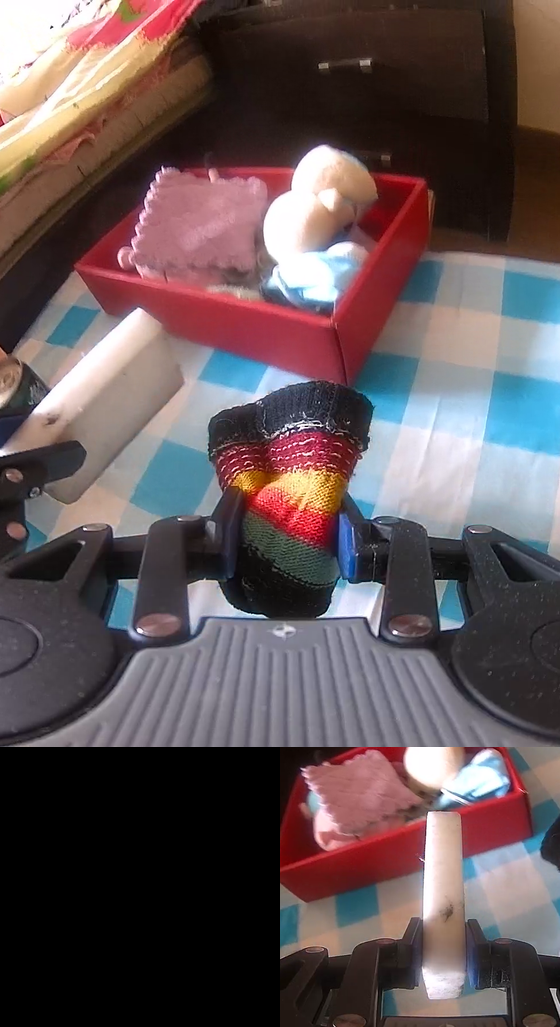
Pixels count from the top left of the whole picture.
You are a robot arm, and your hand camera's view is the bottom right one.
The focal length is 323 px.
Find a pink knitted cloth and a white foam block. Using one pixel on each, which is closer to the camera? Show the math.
Pink knitted cloth: pixel (356, 790), depth ≈ 33.9 cm
White foam block: pixel (443, 881), depth ≈ 15.7 cm
Depths: 15.7 < 33.9
Closer: white foam block
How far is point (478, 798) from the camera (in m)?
0.32
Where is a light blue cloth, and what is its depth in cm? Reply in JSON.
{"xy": [482, 778], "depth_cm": 31.3}
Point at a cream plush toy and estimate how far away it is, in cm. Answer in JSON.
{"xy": [434, 752], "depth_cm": 33.3}
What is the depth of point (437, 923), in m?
0.14
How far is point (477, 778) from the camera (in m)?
0.32
